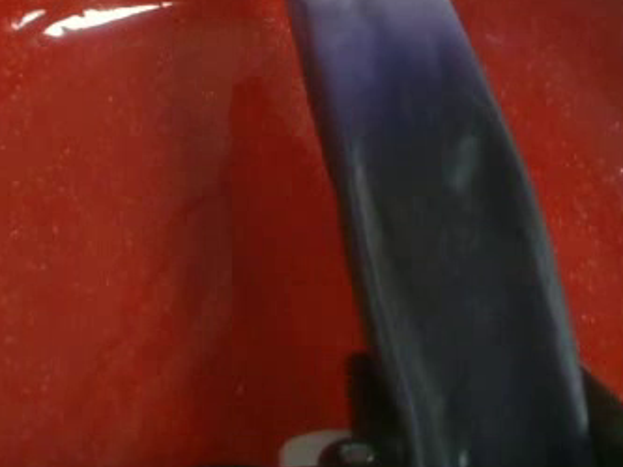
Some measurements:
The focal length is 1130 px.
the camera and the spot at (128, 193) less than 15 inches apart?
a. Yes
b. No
a
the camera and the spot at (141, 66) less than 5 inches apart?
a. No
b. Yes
a
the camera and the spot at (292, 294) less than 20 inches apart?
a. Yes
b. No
a
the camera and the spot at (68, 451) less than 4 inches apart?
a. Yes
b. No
b
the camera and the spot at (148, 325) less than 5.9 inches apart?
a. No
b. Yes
a
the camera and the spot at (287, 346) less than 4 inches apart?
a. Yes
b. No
b
